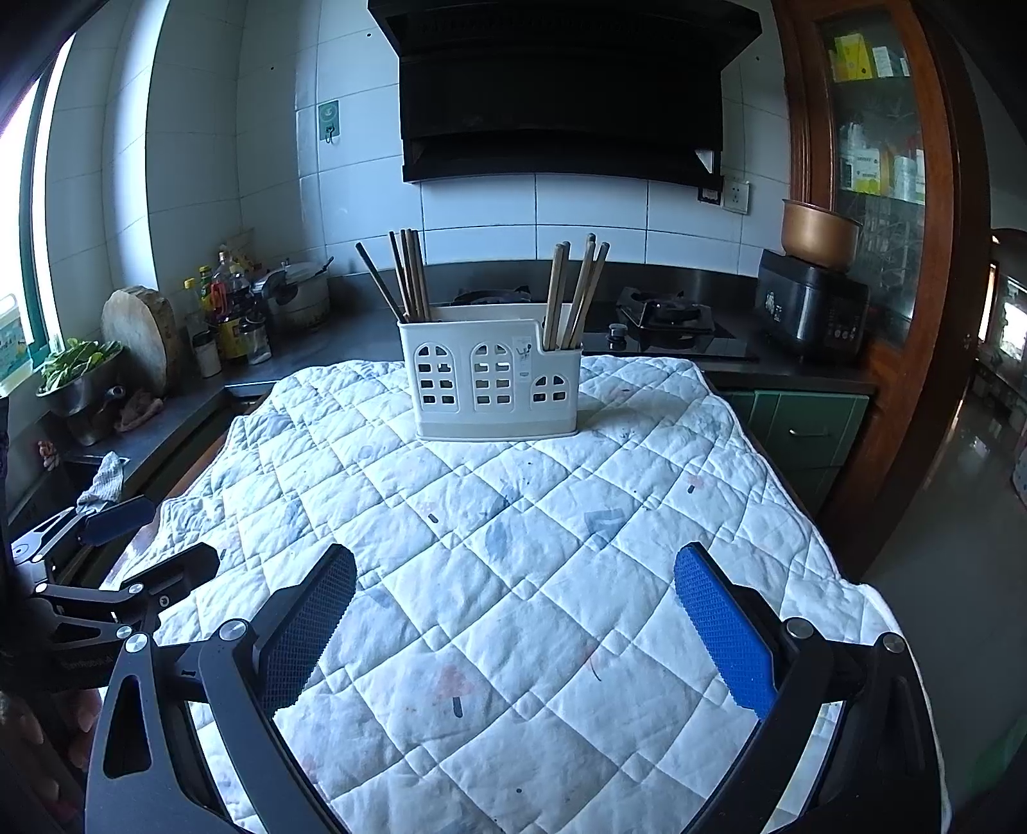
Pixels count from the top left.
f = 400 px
Q1. Teleop here, how wide is the white utensil holder at (493, 385) so I can set the jaws? Round it. Tell me briefly.
A1. Maybe 19 cm.

Q2. Please report the distance between the lens and the white utensil holder at (493, 385). Round it. Tell me briefly.
A2. I'd estimate 42 cm.

Q3. Please tell me the depth of the quilted cloth at (514, 546) as seen from the camera. Round it. Tell me briefly.
A3. 32 cm, roughly.

